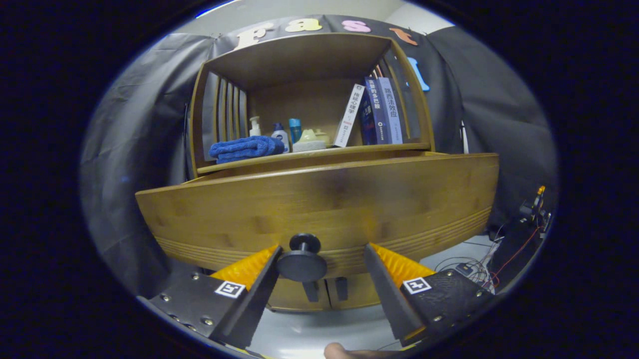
Find the difference in distance from the camera, the sponge-like block at pixel (x=309, y=144) versus the round black knob at pixel (x=303, y=263). Report lengths in cm. Round it.
22 cm
depth of the folded blue towel at pixel (x=244, y=148)
Report lengths in cm. Round it.
34 cm
What's the distance to the spot at pixel (x=404, y=247) from the camera position in cm? Round it.
15 cm
Relative to the camera, is the spot at pixel (x=227, y=212) nearer than the spot at pixel (x=308, y=73)?
yes
What depth would a depth sensor at the camera report for the spot at pixel (x=365, y=216) in cm? Round it.
14 cm
Tell me the distance from the viewpoint to the spot at pixel (x=213, y=279). Report lengths in cm. Round it.
7 cm
Work out how far the spot at pixel (x=381, y=146) is from the camera's viewpoint. Report lengths in cm. Round it.
30 cm
The spot at pixel (x=404, y=247) to the folded blue towel at pixel (x=244, y=148), how far in cm? Round it.
38 cm
